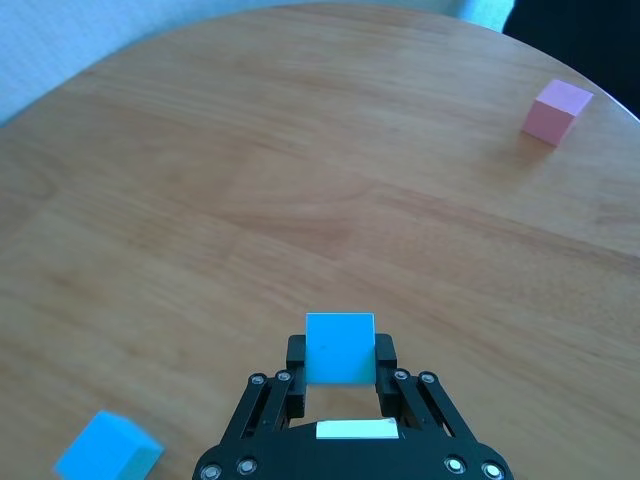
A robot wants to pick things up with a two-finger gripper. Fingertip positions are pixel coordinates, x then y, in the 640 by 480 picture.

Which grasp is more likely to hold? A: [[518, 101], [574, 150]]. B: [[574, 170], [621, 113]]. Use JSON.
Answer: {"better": "A", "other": "misses"}

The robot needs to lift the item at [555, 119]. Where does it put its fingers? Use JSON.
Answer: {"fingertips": [[519, 108], [585, 135]]}

